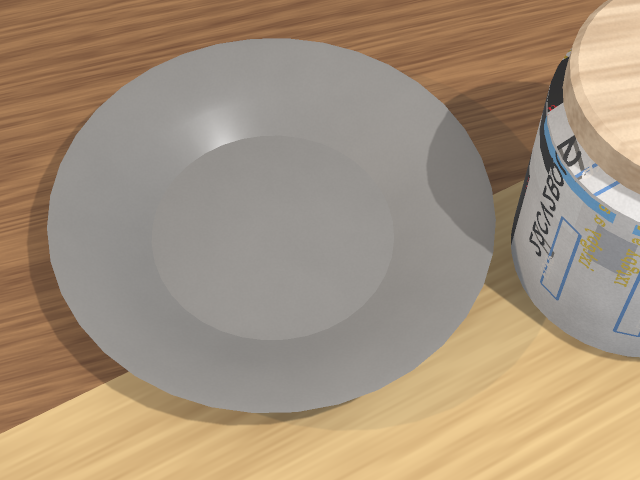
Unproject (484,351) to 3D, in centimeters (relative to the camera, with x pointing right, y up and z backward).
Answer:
(5.4, -3.6, -40.7)

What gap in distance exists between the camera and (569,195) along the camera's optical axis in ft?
1.168

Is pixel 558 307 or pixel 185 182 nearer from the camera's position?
pixel 558 307

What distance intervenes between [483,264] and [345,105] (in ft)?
0.273

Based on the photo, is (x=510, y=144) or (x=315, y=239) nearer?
(x=315, y=239)

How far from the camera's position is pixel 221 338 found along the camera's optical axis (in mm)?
401

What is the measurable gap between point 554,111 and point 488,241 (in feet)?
0.205

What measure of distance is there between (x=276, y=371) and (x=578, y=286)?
0.097m

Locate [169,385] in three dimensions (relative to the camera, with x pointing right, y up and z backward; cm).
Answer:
(-4.6, -4.4, -37.7)

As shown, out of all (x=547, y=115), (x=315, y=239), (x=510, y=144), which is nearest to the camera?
(x=547, y=115)

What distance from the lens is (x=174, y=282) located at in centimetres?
41.4

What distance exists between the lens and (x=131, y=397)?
0.396 metres

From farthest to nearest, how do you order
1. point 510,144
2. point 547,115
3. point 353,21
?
point 353,21
point 510,144
point 547,115

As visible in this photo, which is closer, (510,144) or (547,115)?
(547,115)

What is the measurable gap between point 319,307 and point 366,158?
0.202 ft

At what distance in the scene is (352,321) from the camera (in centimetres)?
40.6

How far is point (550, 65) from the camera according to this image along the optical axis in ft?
1.550

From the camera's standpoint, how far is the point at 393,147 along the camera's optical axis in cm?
43.8

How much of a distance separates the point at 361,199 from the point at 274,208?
0.030 meters

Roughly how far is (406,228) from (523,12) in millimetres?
117

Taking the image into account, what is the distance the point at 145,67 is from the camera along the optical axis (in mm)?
469

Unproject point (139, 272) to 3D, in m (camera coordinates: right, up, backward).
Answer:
(-0.060, -0.011, -0.412)

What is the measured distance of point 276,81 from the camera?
0.449 m
